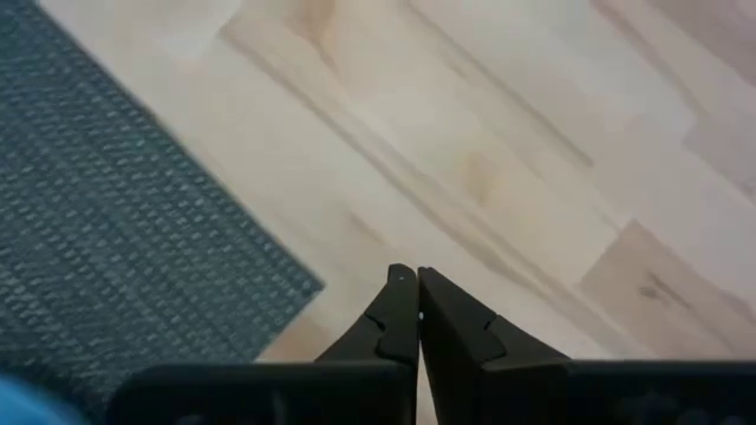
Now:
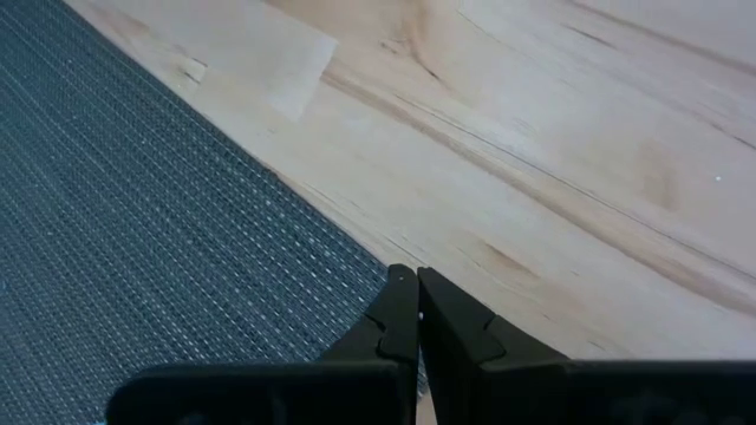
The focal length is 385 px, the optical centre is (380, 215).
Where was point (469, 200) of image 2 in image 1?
[340, 173]
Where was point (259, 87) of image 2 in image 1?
[147, 22]
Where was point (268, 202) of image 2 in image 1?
[141, 142]
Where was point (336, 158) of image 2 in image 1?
[222, 113]
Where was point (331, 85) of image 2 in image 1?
[228, 43]
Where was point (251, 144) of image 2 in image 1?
[128, 78]
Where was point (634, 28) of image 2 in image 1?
[480, 68]
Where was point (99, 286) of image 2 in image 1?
out of view
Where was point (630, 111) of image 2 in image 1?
[467, 128]
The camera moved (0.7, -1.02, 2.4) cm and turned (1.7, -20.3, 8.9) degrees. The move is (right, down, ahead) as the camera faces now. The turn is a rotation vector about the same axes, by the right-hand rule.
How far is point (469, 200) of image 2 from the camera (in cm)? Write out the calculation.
Match in image 1: (340, 173)
Lens distortion: small
With the camera's turn undone = (340, 173) rotated by (-1.7, 20.3, -8.9) degrees = (473, 180)
Shift in y = 180 - 200 = -20 px
Pixels from centre = 180 - 215 = -35 px
Depth = (focal length * move down - pixels from centre * move ahead) / shift = (385 * (-1.02) - (-35) * 2.4) / (-20) = (-392.7 - (-84)) / (-20) = -308.7 / (-20) = 15.4 cm
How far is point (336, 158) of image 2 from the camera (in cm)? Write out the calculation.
Match in image 1: (222, 113)
Lens distortion: small
With the camera's turn undone = (222, 113) rotated by (-1.7, 20.3, -8.9) degrees = (355, 146)
Shift in x = 355 - 336 = 19 px
Pixels from centre = 355 - 380 = -25 px
Depth = (focal length * move right - pixels from centre * move ahead) / shift = (385 * 0.7 - (-25) * 2.4) / 19 = (269.5 - (-60)) / 19 = 329.5 / 19 = 17.3 cm
